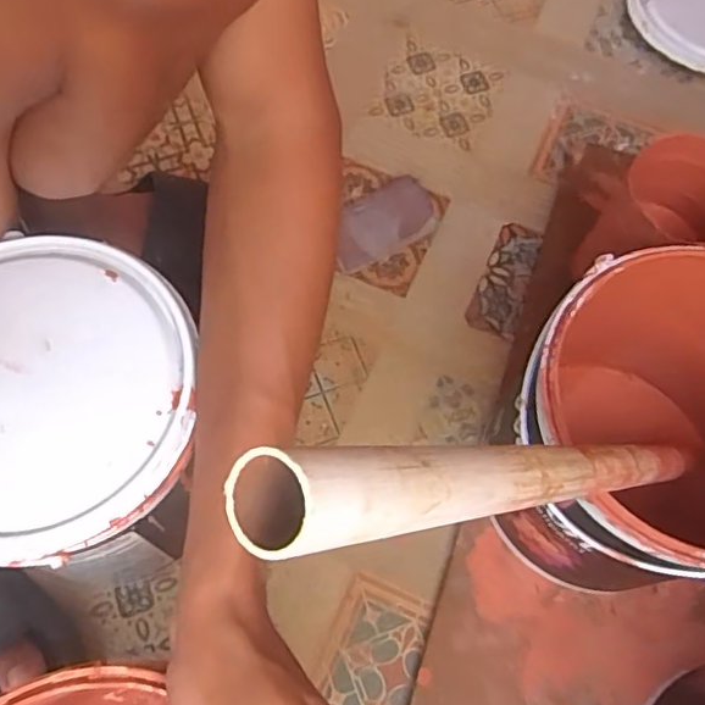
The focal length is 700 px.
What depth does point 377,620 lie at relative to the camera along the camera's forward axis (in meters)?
0.50

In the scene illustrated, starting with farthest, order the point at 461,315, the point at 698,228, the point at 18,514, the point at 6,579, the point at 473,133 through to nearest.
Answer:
1. the point at 473,133
2. the point at 461,315
3. the point at 698,228
4. the point at 6,579
5. the point at 18,514

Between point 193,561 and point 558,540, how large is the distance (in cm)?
23.1

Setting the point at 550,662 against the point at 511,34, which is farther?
the point at 511,34

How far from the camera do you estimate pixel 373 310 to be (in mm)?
598

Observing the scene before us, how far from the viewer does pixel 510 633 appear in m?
0.49

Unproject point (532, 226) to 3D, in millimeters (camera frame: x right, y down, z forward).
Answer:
(158, -109, 633)

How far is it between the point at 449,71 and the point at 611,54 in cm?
16.8

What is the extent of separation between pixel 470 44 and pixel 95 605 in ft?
1.99

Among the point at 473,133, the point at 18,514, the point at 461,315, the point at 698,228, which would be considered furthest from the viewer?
the point at 473,133

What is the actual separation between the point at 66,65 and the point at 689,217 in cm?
42.2

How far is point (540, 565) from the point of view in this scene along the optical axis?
499 mm

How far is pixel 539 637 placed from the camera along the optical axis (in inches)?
19.31

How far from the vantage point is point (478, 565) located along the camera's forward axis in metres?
0.51

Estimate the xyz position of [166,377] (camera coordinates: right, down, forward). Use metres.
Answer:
(-0.097, 0.014, 0.362)

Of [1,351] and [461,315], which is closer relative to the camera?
[1,351]

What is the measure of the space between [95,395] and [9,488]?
0.06m

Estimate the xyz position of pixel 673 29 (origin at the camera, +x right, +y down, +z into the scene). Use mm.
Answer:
(298, -298, 682)

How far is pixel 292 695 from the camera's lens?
29.0 centimetres

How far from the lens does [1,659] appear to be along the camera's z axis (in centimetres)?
42.6

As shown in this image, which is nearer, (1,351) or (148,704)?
(1,351)

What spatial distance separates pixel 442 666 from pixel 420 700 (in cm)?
2.7

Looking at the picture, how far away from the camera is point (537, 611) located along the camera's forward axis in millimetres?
498
